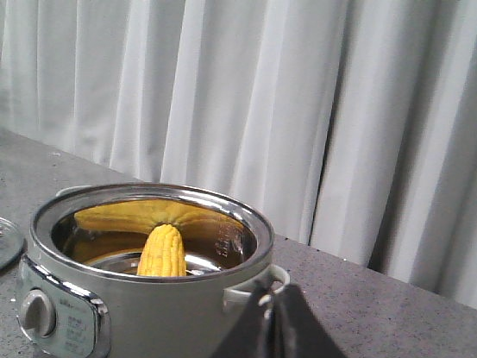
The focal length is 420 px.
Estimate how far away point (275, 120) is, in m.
0.746
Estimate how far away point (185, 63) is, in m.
0.827
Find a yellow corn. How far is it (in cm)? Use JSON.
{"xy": [161, 250], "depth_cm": 46.1}
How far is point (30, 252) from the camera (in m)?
0.364
